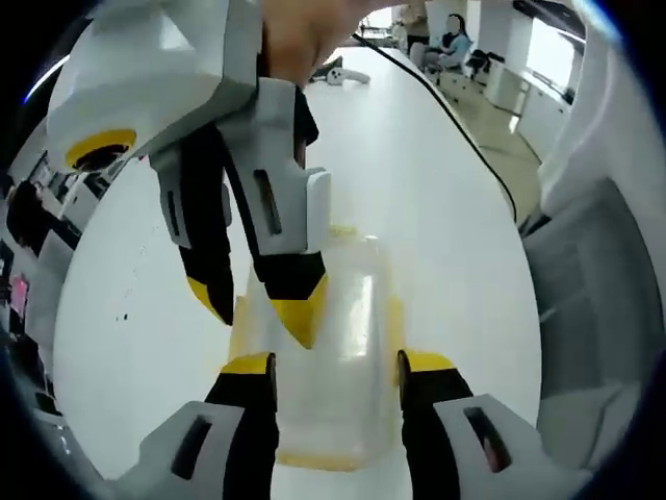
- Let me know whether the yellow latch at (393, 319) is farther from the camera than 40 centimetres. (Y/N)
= N
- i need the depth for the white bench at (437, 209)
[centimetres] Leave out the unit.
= 27
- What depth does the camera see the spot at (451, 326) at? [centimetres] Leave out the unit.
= 20
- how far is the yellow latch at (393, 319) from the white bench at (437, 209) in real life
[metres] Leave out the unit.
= 0.16
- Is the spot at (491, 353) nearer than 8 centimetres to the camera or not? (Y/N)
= N
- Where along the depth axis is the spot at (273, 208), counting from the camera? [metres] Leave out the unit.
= 0.08
